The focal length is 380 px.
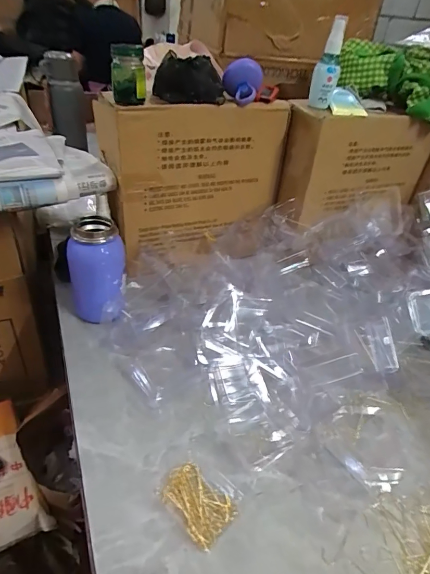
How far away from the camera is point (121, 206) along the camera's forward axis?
598 mm

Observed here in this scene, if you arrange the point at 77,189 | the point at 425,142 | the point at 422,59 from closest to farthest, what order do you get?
the point at 77,189, the point at 422,59, the point at 425,142

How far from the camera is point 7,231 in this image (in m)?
0.601

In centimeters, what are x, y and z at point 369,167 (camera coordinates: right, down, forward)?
(27.1, -20.9, 66.6)

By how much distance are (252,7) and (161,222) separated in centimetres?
44.6

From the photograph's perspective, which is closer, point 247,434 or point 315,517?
point 315,517

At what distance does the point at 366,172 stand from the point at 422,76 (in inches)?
6.63

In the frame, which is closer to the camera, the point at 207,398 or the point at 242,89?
the point at 207,398

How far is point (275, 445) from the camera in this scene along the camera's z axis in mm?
417

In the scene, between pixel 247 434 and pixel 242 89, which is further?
pixel 242 89

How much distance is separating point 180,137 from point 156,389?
353 mm

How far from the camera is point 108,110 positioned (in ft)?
1.675

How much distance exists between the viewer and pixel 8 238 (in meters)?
0.608

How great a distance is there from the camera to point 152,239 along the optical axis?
63.4 centimetres

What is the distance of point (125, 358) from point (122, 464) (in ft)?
0.474

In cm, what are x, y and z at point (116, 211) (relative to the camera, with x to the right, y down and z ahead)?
(-16.1, -12.3, 61.8)

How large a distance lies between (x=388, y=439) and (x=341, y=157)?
42.9 cm

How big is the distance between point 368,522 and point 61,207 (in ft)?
2.404

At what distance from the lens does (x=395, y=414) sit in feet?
1.542

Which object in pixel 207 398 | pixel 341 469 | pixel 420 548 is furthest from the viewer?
pixel 207 398

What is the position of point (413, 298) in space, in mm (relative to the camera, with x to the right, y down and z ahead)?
(305, 18, 582)

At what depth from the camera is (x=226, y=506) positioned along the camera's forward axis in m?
0.362

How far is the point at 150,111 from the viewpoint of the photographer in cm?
51.4
